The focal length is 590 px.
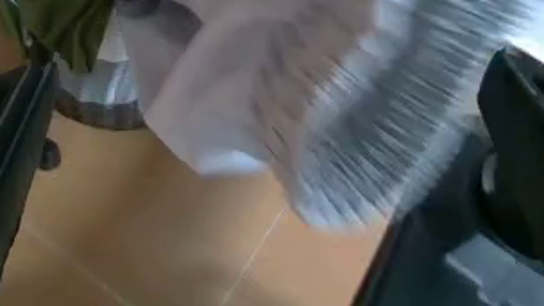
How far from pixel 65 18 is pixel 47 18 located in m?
0.016

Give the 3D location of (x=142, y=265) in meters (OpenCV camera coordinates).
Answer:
(-0.187, 0.160, 0.843)

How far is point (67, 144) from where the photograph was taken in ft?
2.891

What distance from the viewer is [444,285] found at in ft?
1.389

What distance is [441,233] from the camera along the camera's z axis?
43.6cm

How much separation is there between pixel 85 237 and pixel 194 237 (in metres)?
0.161

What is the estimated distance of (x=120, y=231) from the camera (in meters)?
0.854

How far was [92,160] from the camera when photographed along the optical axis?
0.885 m

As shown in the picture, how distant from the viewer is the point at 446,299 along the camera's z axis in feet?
1.375

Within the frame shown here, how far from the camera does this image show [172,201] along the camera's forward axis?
0.901 meters

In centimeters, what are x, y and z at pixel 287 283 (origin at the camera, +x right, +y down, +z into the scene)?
(2.2, 19.5, 90.7)

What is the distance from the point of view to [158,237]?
2.855 ft

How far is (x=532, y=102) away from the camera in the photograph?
185 millimetres

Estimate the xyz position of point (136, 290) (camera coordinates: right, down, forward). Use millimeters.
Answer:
(-190, 192, 824)
